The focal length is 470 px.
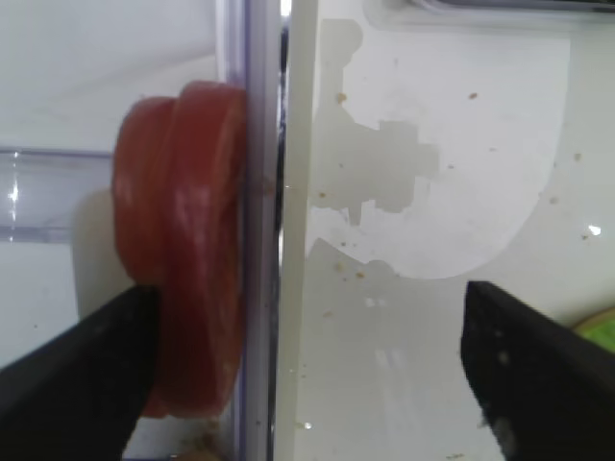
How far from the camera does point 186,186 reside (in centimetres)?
10.8

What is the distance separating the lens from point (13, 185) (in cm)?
17.1

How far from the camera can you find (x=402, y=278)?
0.182 meters

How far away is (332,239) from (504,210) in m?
0.064

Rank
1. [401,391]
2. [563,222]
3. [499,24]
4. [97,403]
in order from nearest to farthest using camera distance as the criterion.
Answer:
[97,403]
[499,24]
[563,222]
[401,391]

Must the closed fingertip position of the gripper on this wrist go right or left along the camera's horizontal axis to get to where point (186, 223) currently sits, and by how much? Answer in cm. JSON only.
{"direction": "left", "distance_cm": 2.9}

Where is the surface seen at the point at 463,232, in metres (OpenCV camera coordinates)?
(0.058, 0.009, 0.177)

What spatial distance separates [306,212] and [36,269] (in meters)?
0.106

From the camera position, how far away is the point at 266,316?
0.600 feet

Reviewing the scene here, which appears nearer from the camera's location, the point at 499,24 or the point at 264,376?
the point at 499,24

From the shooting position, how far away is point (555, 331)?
90mm

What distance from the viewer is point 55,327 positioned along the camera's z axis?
190mm

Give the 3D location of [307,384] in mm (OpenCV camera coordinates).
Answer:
(0, 74, 198)

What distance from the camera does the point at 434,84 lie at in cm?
16.1

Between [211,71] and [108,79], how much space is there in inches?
1.38

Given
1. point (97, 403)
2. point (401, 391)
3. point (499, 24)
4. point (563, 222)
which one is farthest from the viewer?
point (401, 391)

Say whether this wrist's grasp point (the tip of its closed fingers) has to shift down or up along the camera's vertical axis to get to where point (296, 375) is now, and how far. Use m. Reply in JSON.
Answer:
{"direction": "down", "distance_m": 0.041}

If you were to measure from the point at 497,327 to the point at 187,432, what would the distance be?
15.8 cm

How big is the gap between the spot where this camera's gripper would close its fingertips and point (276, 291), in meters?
0.061

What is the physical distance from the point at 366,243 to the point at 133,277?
0.296 ft

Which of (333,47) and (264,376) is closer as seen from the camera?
(333,47)

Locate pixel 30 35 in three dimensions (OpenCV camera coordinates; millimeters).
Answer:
(-91, -57, 156)

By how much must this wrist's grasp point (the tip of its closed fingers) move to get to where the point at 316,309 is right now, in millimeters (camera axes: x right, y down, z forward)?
(2, 12, 66)

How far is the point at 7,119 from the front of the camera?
6.45 inches

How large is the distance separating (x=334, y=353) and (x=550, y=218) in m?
0.098

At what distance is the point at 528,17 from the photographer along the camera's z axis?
154 millimetres
